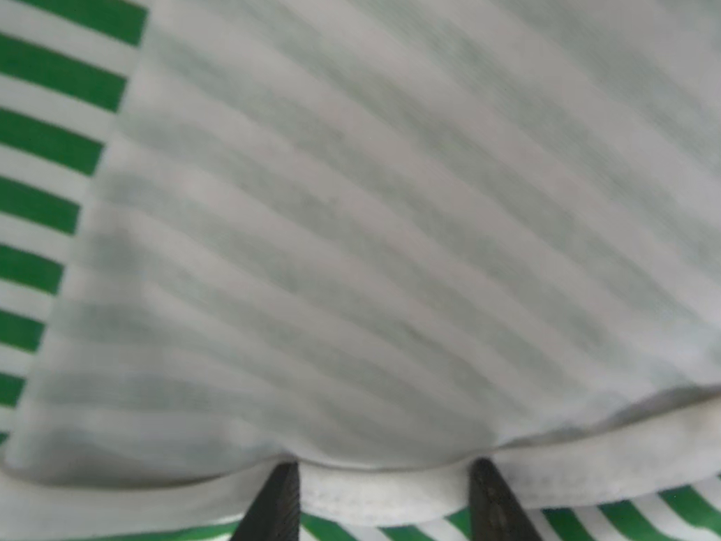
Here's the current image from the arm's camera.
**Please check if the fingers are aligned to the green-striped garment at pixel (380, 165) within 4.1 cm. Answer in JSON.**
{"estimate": false}

